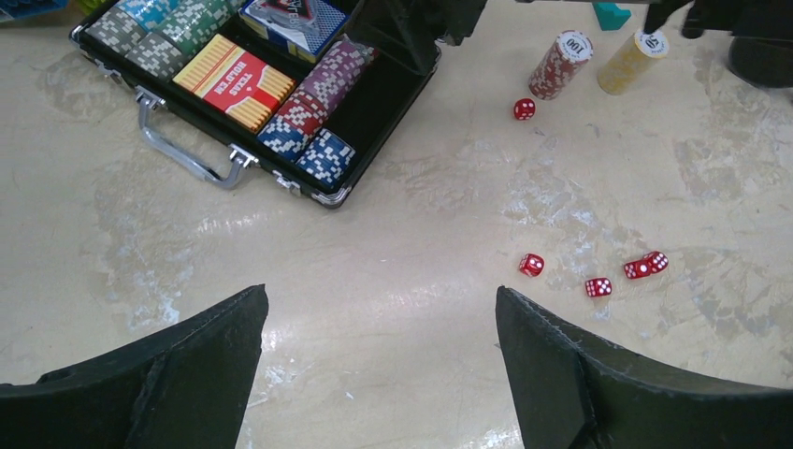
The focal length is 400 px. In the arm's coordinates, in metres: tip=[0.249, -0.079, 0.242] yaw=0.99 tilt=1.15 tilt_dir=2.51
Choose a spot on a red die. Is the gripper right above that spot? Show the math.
Red die: pixel (532, 262)
Going straight down, the gripper lands at: (362, 330)
Offset right in the image ≈ 0.162 m
Offset up in the image ≈ 0.065 m
Image right, in the arm's axes = (cos(yaw), sin(yaw)) = (cos(0.99), sin(0.99)) = (0.549, 0.836)
Image up, in the arm's axes = (-sin(yaw), cos(yaw)) = (-0.836, 0.549)
Move = offset right × image right + offset up × image up = 0.162 × (0.549, 0.836) + 0.065 × (-0.836, 0.549) = (0.035, 0.171) m
Goal = tip + move = (0.249, -0.079) + (0.035, 0.171) = (0.284, 0.092) m
Length of the move = √(0.035² + 0.171²) = 0.175 m
Lined up (within 0.02 m)? 0.175 ≥ 0.02, so no
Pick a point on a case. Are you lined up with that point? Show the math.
Case: pixel (365, 119)
Going straight down, the gripper lands at: (362, 330)
Offset right in the image ≈ -0.005 m
Offset up in the image ≈ 0.207 m
Image right, in the arm's axes = (cos(yaw), sin(yaw)) = (cos(0.99), sin(0.99)) = (0.549, 0.836)
Image up, in the arm's axes = (-sin(yaw), cos(yaw)) = (-0.836, 0.549)
Move = offset right × image right + offset up × image up = -0.005 × (0.549, 0.836) + 0.207 × (-0.836, 0.549) = (-0.176, 0.109) m
Goal = tip + move = (0.249, -0.079) + (-0.176, 0.109) = (0.073, 0.030) m
Length of the move = √((-0.176)² + 0.109²) = 0.207 m
Lined up (within 0.02 m)? 0.207 ≥ 0.02, so no
